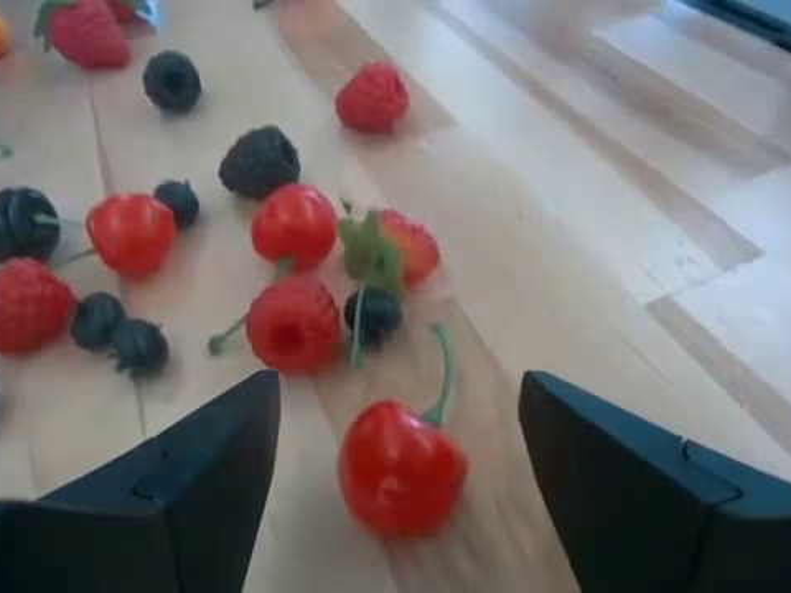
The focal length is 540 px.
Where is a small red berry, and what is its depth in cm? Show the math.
Pixel: (374, 96)
Endpoints: (350, 127), (398, 73)
Size in the image = √((398 - 350)² + (127 - 73)²) = 72 px
Real size ≈ 2.6 cm
Depth = focal length × real size / size in the image = 540 × 2.6 / 72 = 19.5 cm
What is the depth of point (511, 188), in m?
0.178
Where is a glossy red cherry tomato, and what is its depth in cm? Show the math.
Pixel: (129, 221)
Endpoints: (115, 195), (153, 270)
Size in the image = √((153 - 115)² + (270 - 195)²) = 84 px
Real size ≈ 2.4 cm
Depth = focal length × real size / size in the image = 540 × 2.4 / 84 = 15.4 cm
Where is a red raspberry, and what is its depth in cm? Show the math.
Pixel: (25, 302)
Endpoints: (13, 353), (36, 261)
Size in the image = √((36 - 13)² + (353 - 261)²) = 95 px
Real size ≈ 2.6 cm
Depth = focal length × real size / size in the image = 540 × 2.6 / 95 = 14.8 cm
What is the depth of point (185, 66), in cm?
21.5
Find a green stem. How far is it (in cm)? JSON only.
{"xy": [440, 331], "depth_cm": 14.3}
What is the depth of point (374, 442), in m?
0.103
